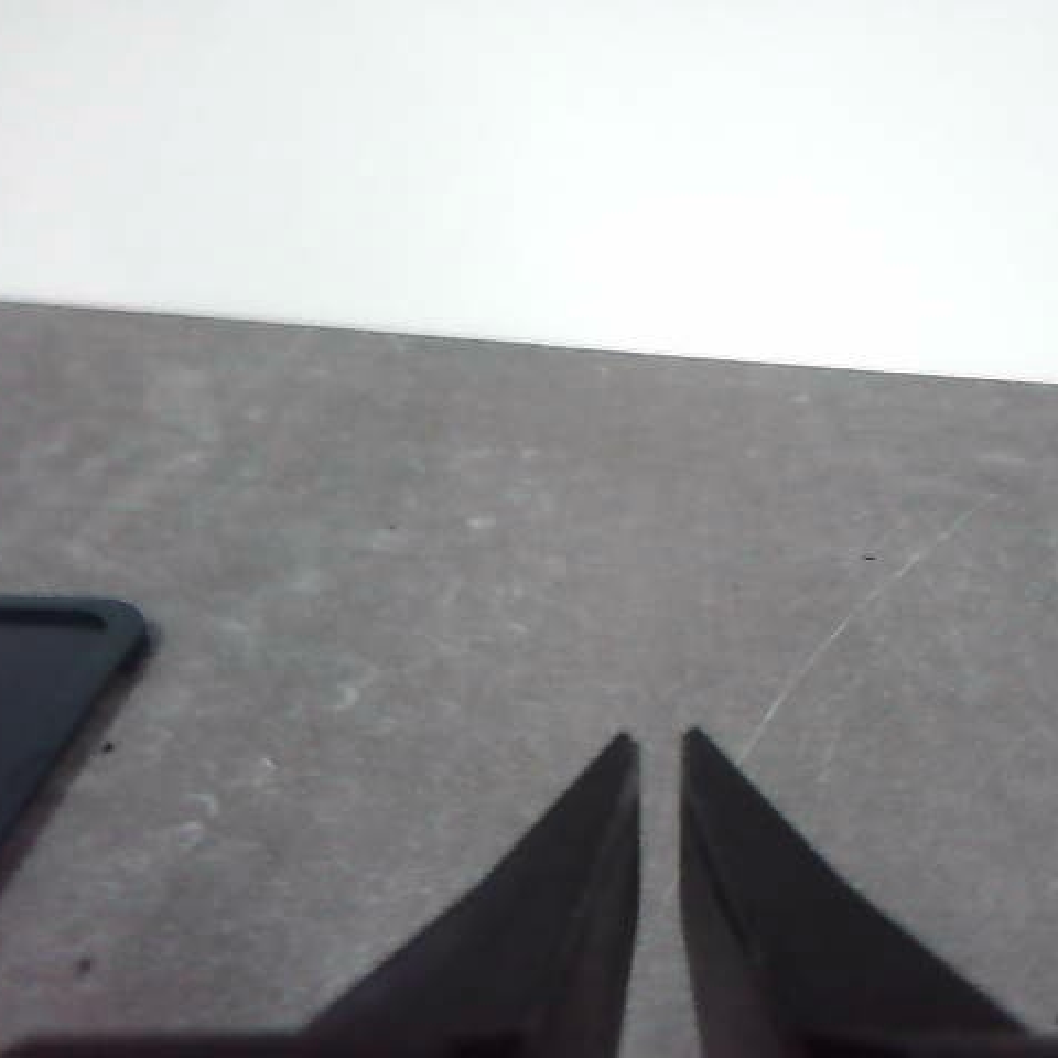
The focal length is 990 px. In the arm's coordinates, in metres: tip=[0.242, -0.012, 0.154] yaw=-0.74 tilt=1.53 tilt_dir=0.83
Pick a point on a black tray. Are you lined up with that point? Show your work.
Black tray: at (9, 726)
Where the gripper would land if lowered vertically: below the image
Error right in the image ≈ -0.201 m
Error up in the image ≈ 0.163 m
Image right, in the arm's axes = (cos(yaw), sin(yaw)) = (cos(-0.74), sin(-0.74)) = (0.738, -0.674)
Image up, in the arm's axes = (-sin(yaw), cos(yaw)) = (0.674, 0.738)
Move = error right · image right + error up · image up = -0.201 · (0.738, -0.674) + 0.163 · (0.674, 0.738) = (-0.038, 0.256) m
Target = tip + move = (0.242, -0.012) + (-0.038, 0.256) = (0.204, 0.244) m
Distance to move = √((-0.038)² + 0.256²) = 0.259 m
Lined up (within 0.02 m)? 0.259 ≥ 0.02, so no
